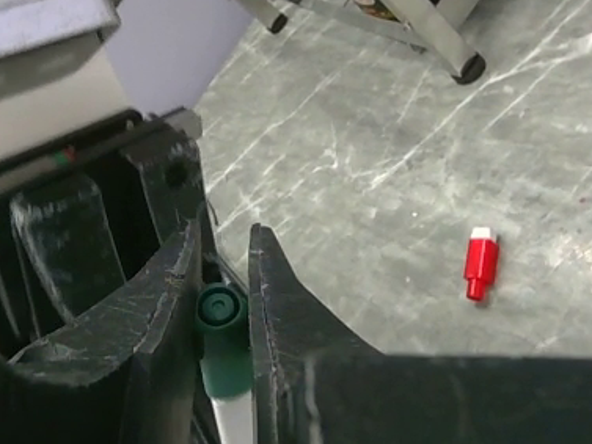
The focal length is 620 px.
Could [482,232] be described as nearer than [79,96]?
No

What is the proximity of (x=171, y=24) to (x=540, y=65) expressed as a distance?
0.413m

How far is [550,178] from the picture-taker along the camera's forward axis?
35.4 centimetres

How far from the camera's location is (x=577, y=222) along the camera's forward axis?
1.096 ft

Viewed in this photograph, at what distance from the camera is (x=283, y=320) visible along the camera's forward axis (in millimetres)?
91

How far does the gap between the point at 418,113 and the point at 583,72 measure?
4.39 inches

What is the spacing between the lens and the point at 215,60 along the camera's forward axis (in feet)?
2.292

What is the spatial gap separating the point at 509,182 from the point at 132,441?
34.1 centimetres

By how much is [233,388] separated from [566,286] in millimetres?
238

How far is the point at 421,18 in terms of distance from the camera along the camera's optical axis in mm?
383

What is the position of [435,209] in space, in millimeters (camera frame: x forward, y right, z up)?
(399, 87, 9)

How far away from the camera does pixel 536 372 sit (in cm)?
3.6

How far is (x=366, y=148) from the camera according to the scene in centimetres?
46.3

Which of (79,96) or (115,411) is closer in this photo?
(115,411)

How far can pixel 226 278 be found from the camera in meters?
0.188

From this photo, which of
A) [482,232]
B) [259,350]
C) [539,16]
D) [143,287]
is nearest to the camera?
[259,350]

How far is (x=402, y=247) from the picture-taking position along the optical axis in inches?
15.93

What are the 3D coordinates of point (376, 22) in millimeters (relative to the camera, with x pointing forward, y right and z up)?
(466, 61, 152)

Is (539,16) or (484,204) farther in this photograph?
(539,16)

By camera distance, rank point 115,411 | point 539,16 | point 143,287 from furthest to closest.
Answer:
point 539,16 → point 143,287 → point 115,411

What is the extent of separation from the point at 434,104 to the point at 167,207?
1.005 ft

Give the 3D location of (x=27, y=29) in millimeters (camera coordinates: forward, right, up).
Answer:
(118, -54, 39)

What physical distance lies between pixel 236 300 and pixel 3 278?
0.072 metres
